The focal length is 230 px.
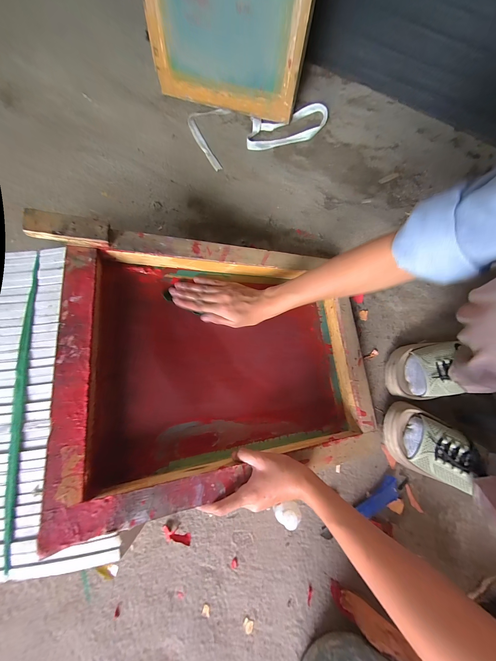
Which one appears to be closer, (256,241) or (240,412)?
(240,412)

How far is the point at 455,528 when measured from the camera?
1.310 ft

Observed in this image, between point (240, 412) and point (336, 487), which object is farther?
point (336, 487)

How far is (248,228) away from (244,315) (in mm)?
271

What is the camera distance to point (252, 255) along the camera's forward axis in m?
0.401

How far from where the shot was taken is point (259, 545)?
0.383 metres

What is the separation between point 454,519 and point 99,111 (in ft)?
4.080

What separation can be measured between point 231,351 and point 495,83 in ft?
3.104

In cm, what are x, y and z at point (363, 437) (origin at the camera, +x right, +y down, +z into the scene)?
(19.8, 18.4, 38.7)

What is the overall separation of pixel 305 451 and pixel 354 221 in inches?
20.39

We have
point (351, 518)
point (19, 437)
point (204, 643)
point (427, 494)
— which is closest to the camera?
point (351, 518)

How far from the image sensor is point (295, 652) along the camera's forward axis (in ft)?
1.151

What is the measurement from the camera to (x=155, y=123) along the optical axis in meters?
0.610

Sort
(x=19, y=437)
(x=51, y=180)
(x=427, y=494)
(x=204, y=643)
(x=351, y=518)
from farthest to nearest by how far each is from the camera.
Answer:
(x=51, y=180)
(x=427, y=494)
(x=204, y=643)
(x=19, y=437)
(x=351, y=518)

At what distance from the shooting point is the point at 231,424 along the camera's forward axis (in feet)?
1.152

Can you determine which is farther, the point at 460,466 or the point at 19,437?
the point at 460,466

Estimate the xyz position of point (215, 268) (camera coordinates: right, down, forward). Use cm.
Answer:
(-5.7, -10.8, 39.4)

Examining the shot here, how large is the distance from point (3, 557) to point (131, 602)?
8.74 inches

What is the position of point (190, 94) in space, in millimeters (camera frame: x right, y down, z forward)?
(-156, -640, 612)

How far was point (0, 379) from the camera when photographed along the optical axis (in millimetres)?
312

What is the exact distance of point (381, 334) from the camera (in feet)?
1.582

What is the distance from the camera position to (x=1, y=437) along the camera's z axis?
11.56 inches

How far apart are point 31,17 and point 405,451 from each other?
64.97 inches
